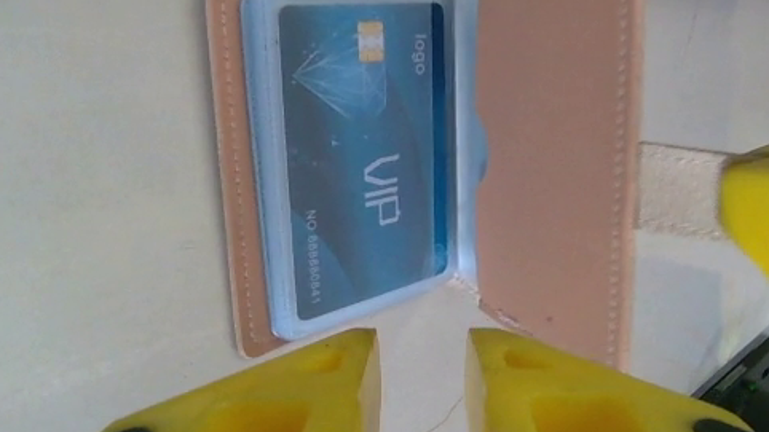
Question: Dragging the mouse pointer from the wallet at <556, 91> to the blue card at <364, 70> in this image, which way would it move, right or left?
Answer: Left.

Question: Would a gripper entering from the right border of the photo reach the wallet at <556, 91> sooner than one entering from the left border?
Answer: Yes.

